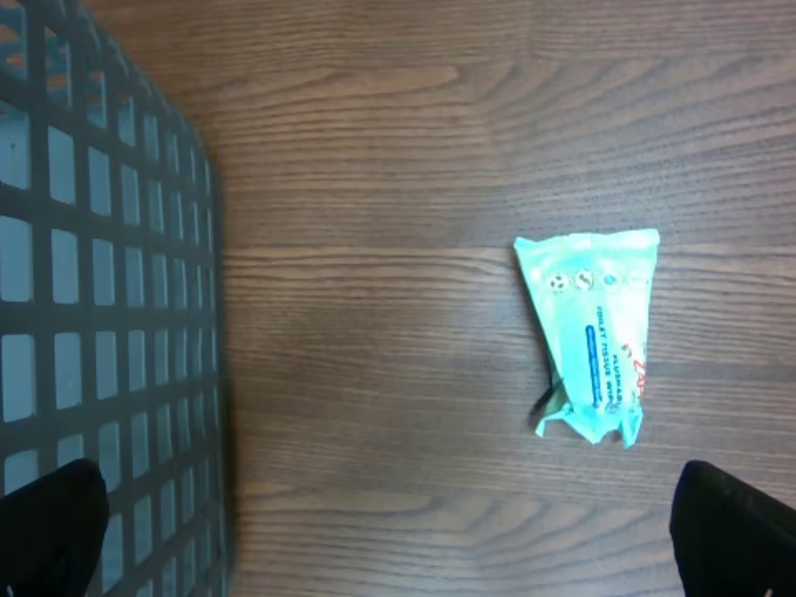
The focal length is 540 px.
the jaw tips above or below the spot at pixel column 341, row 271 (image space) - below
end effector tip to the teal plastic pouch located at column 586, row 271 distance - 10.5 in
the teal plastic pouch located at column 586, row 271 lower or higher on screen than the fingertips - higher
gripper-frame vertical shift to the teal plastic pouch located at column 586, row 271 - down by 2.1 in
